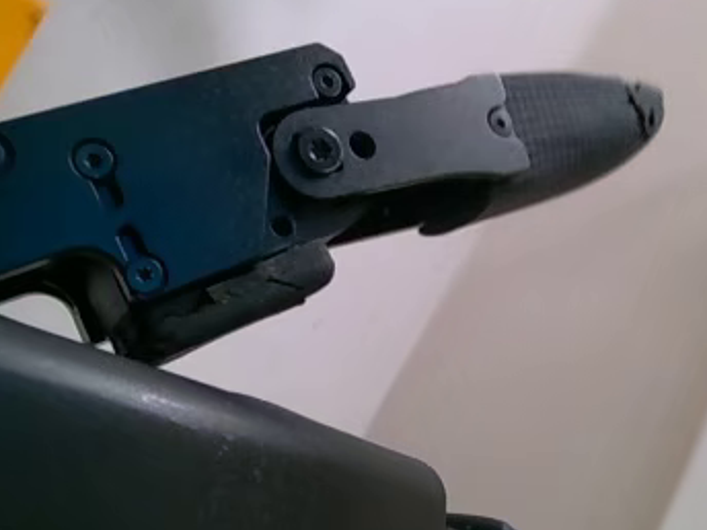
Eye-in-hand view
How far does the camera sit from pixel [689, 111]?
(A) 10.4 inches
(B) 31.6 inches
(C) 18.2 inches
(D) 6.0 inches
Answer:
B
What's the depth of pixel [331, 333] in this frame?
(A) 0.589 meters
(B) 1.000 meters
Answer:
A
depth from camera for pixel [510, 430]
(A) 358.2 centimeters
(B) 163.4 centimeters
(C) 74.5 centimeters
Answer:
C
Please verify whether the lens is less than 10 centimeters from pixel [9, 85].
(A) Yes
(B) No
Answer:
B
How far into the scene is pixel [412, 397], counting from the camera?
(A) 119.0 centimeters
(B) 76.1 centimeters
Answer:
B
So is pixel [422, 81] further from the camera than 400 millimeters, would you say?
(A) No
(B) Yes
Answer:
B
